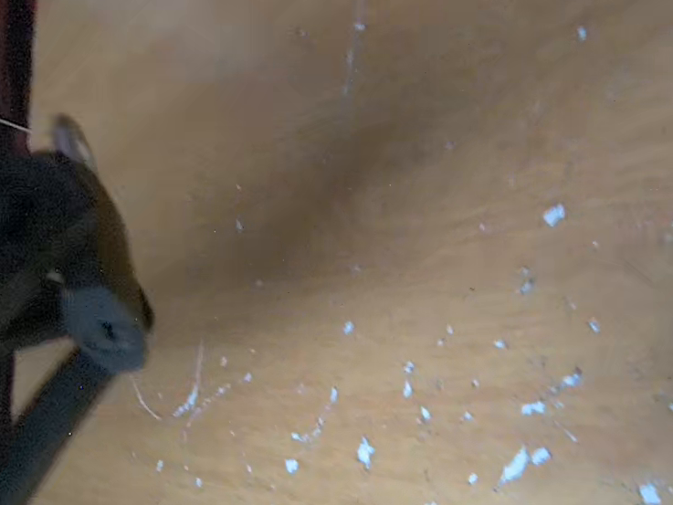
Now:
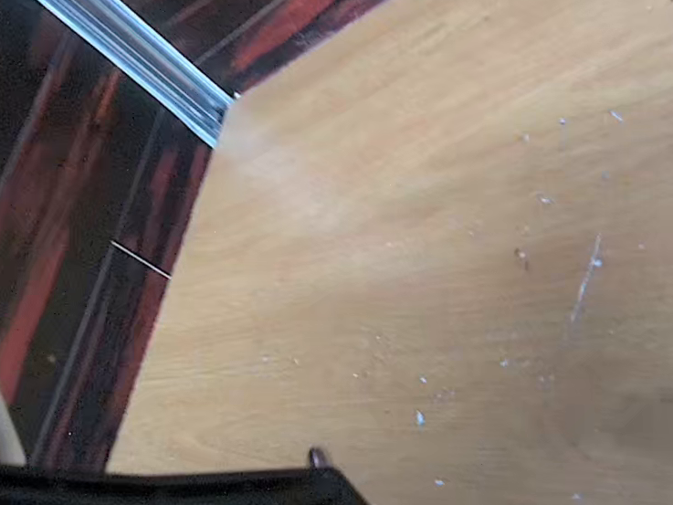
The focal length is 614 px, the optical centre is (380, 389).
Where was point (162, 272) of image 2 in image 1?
[22, 128]
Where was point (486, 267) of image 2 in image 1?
[276, 54]
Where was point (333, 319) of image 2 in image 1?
[164, 143]
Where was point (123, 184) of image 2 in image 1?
out of view
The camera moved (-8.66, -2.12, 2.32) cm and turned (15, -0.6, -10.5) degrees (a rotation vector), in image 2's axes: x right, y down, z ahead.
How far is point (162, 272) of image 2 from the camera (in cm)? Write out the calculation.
Match in image 1: (22, 128)
Lens distortion: small, but non-square pixels can throw off triangulation
Depth ≈ 70.0 cm
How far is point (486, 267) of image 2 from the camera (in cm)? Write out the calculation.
Match in image 1: (276, 54)
Lens distortion: small, but non-square pixels can throw off triangulation
Depth ≈ 33.6 cm
